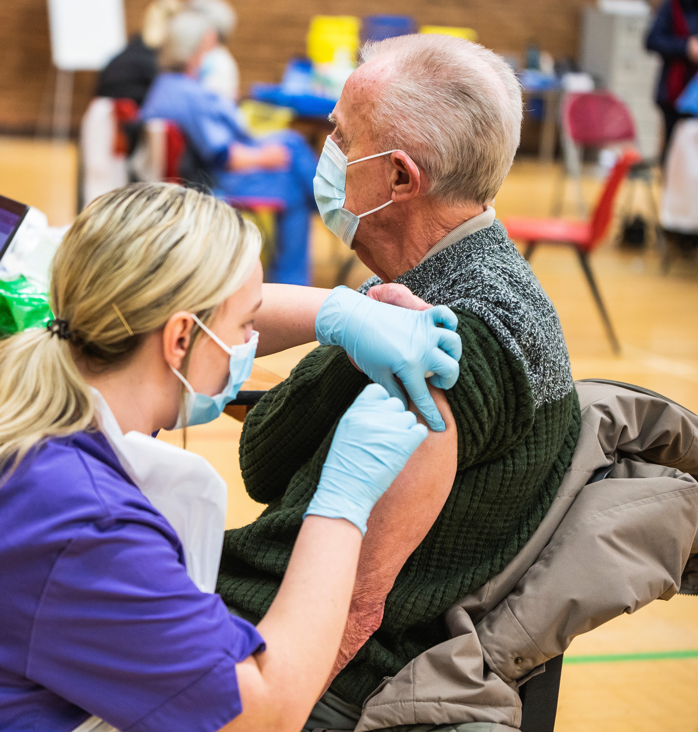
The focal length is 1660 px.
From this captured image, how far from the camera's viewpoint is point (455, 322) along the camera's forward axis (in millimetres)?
1965

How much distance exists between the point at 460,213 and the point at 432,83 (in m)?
0.21

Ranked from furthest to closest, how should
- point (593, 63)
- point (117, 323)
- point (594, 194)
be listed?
point (593, 63), point (594, 194), point (117, 323)

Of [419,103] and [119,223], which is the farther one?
[419,103]

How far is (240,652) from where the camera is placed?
5.26ft

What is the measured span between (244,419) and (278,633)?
4.88 feet

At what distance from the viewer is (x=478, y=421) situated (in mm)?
1988

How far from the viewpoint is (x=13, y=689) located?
1.62m

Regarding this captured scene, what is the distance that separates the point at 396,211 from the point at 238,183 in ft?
21.5

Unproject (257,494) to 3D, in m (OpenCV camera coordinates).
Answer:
(-0.14, 0.20, 2.60)

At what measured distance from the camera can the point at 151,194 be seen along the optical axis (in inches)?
70.2

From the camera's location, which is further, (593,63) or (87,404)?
(593,63)

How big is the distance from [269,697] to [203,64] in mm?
8701

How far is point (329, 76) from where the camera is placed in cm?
973

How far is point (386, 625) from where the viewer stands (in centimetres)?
217

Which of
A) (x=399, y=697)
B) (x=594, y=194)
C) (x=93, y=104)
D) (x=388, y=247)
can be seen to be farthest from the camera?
(x=594, y=194)

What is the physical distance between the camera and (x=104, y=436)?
1741 mm

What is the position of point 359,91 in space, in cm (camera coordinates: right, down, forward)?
(1, -39, 235)

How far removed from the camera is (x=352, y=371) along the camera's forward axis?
7.64ft

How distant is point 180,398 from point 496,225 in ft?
2.32

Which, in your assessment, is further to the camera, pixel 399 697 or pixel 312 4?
pixel 312 4

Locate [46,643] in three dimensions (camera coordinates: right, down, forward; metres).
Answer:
(-0.28, 0.26, 1.54)

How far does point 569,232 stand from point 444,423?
6308mm
